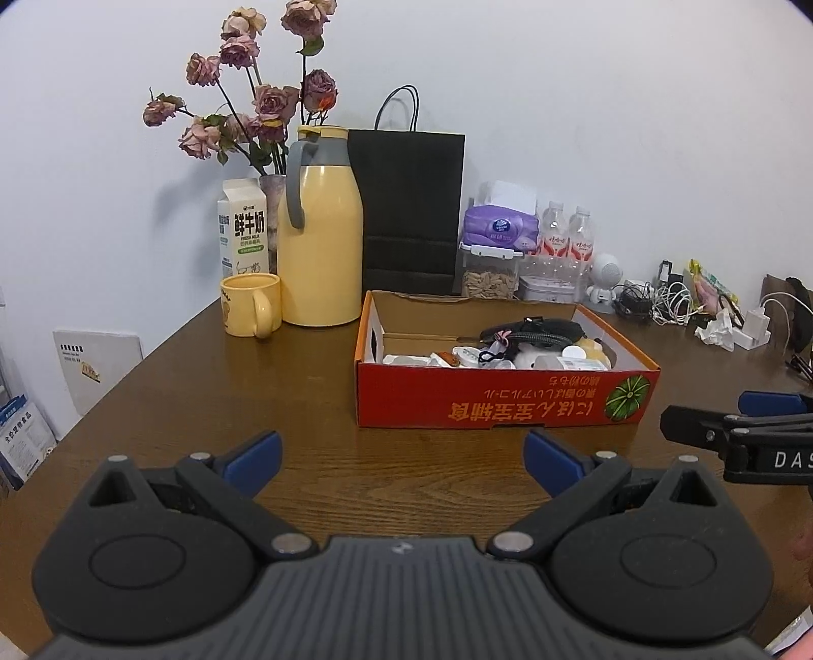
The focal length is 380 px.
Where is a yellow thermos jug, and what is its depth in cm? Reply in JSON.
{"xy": [320, 227], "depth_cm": 52.9}
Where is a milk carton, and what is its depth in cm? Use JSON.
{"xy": [243, 232], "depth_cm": 60.2}
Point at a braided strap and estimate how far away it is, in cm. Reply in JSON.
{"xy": [539, 330], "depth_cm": 43.6}
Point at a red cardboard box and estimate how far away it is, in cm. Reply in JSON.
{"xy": [498, 403], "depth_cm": 35.0}
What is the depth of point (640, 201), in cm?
74.1
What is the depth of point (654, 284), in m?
0.821
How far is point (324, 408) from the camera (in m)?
0.388
